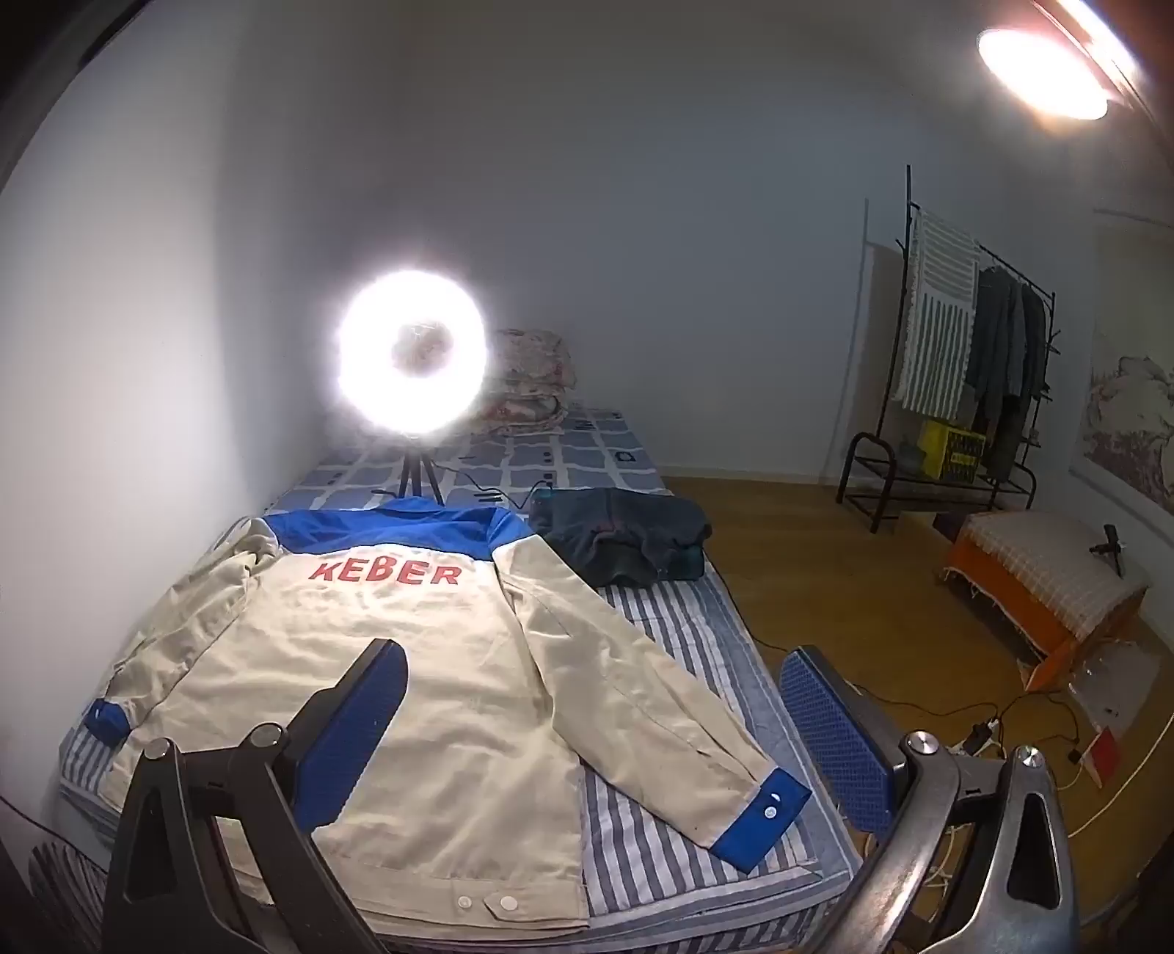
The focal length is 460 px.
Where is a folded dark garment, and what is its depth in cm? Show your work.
Location: (624, 544)
Edge pixels: (541, 536), (707, 538)
Apparent span = sqrt((707 - 541)^2 + (538 - 536)^2) = 166 px
Physical span ≈ 27.7 cm
Depth = focal length * physical span / apparent span = 460 * 27.7 / 166 = 76.8 cm
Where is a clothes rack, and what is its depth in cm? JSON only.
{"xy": [954, 382], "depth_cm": 168.3}
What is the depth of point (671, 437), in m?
2.14
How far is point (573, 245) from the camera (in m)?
1.74
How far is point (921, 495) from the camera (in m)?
1.90
